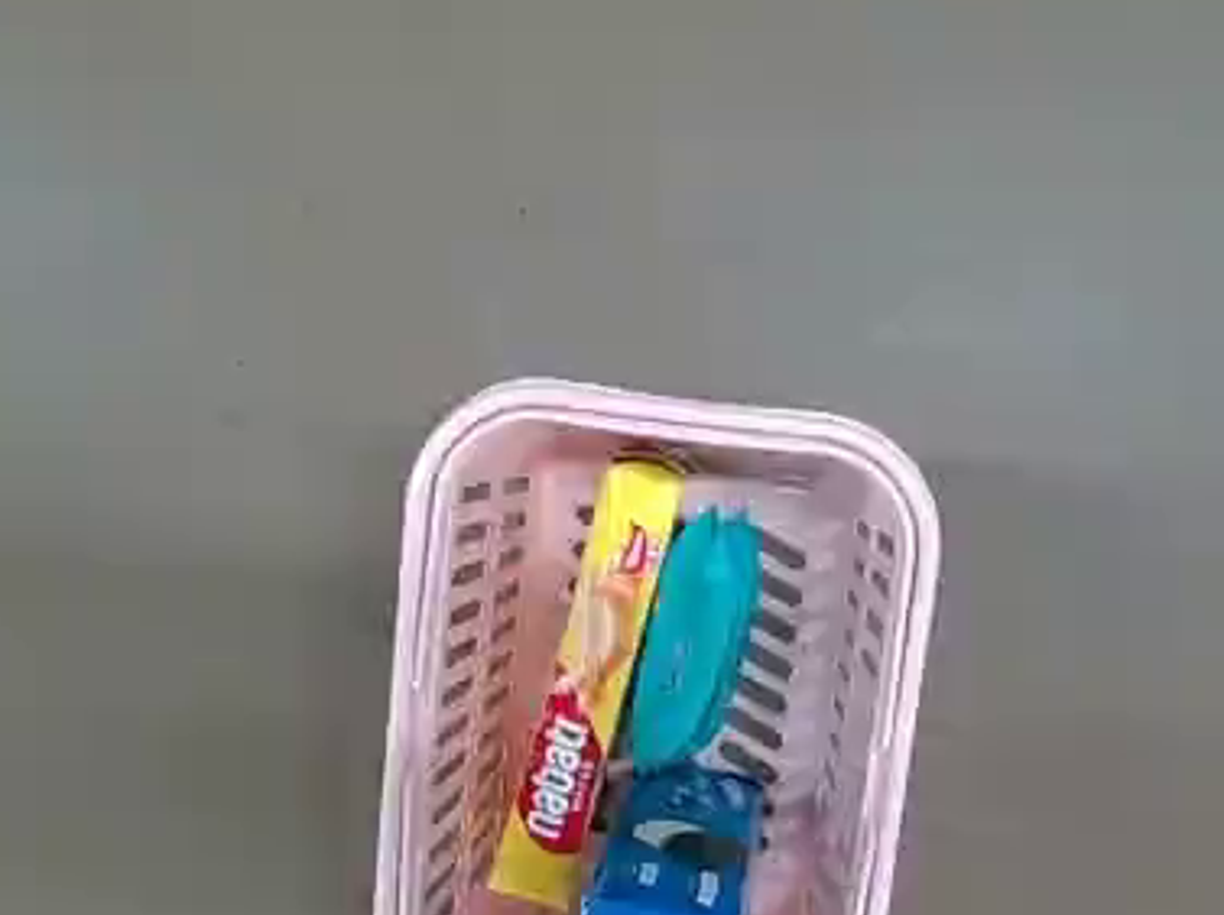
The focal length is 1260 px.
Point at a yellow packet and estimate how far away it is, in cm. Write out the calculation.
Location: (637, 504)
Edges: (529, 899), (644, 462)
Apparent size = sqrt((644 - 529)**2 + (899 - 462)**2) = 452 px
Real size ~ 19.7 cm
Distance from the camera = focal length * real size / apparent size = 1260 * 19.7 / 452 = 54.9 cm
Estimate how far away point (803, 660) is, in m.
0.627
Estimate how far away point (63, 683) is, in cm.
63.0
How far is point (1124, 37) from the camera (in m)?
0.586
